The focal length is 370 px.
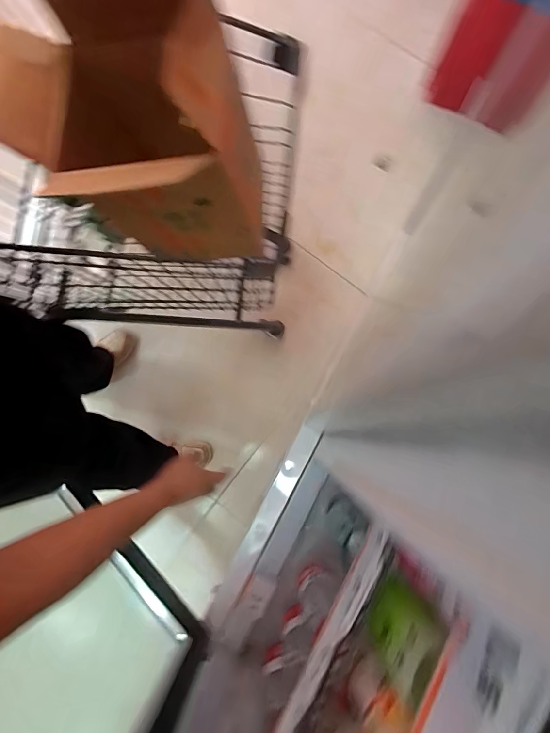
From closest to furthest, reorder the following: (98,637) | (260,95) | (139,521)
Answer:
1. (139,521)
2. (260,95)
3. (98,637)

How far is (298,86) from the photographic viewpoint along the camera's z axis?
585 mm

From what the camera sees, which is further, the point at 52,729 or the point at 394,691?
the point at 52,729

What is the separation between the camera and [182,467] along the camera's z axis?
490mm

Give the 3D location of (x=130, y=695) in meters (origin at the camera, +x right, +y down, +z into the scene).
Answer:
(-0.328, 0.747, 0.836)

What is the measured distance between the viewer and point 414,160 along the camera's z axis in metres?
1.15

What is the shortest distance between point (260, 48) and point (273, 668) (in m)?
1.06

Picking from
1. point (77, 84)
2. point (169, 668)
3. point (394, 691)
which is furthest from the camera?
point (169, 668)

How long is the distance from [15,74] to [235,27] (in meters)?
0.30

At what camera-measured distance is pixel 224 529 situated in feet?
3.38

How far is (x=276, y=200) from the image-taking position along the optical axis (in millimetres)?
737

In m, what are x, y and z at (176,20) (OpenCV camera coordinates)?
(-0.101, -0.358, 0.380)

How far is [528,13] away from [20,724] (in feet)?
6.35

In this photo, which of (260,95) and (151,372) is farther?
(151,372)

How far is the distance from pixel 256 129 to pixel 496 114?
2.709 feet

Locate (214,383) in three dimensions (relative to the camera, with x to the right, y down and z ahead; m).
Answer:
(-0.175, 0.050, 1.061)

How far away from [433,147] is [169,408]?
1124 millimetres

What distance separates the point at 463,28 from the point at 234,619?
155.9 cm

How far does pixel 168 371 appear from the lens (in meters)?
1.06

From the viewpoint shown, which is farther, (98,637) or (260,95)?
(98,637)

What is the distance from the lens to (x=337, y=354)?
1090 mm

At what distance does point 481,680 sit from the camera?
186mm

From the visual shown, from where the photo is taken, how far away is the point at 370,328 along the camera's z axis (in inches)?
43.51
